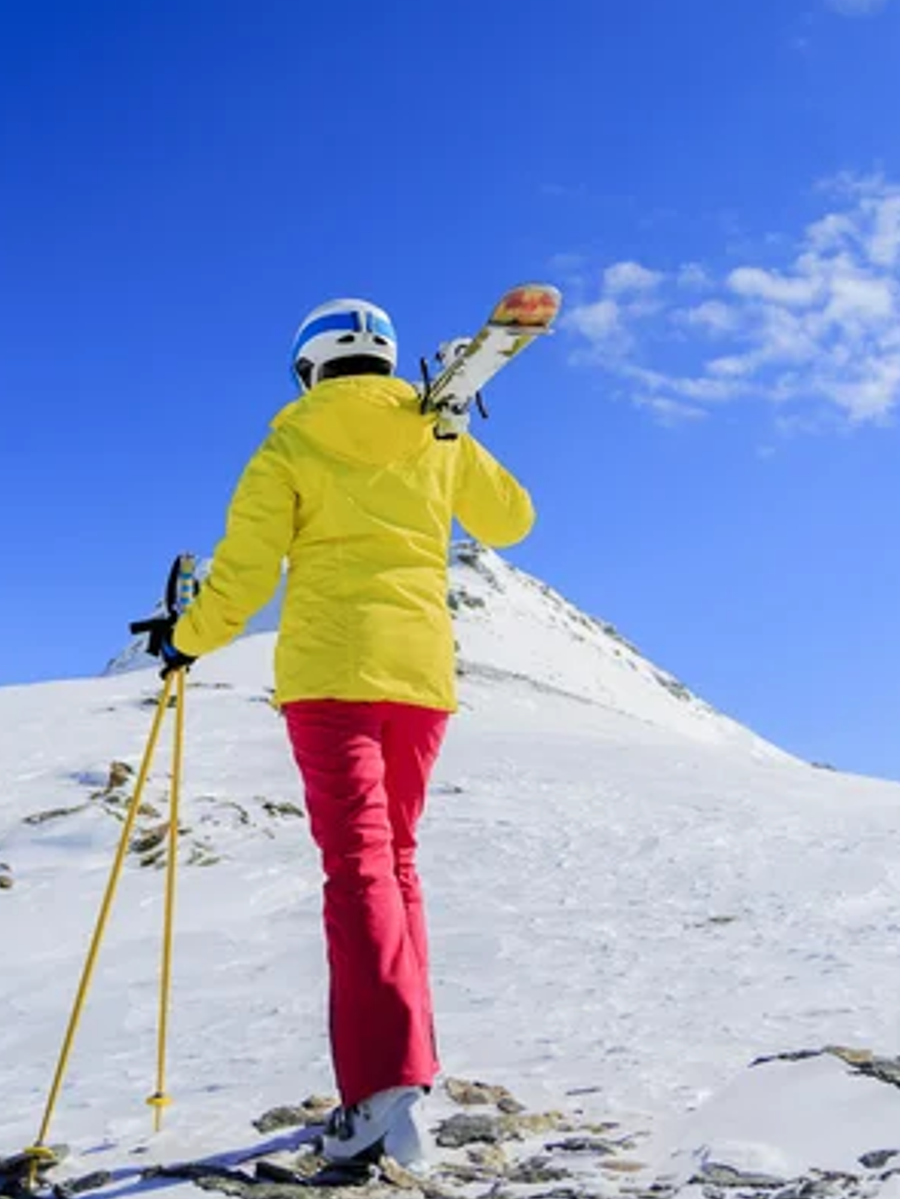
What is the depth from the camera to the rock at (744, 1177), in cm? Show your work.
Edge pixels: (695, 1172), (782, 1186)
Actual size across the line of sight ≈ 27.6 cm
Apparent size = √((782 - 695)² + (1186 - 1172)²) = 88 px
Focal length ≈ 1210 px
Distance from the camera = focal length · actual size / apparent size = 1210 · 27.6 / 88 = 379.5 cm
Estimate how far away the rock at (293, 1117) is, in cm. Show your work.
Edge pixels: (252, 1122), (333, 1108)
Actual size across the line of sight ≈ 33.3 cm
Apparent size = √((333 - 252)² + (1122 - 1108)²) = 82 px
Distance from the camera = focal length · actual size / apparent size = 1210 · 33.3 / 82 = 491.4 cm
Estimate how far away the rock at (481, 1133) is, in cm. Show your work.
Edge pixels: (435, 1137), (516, 1128)
Actual size across the line of sight ≈ 30.8 cm
Apparent size = √((516 - 435)² + (1137 - 1128)²) = 81 px
Distance from the camera = focal length · actual size / apparent size = 1210 · 30.8 / 81 = 460.1 cm
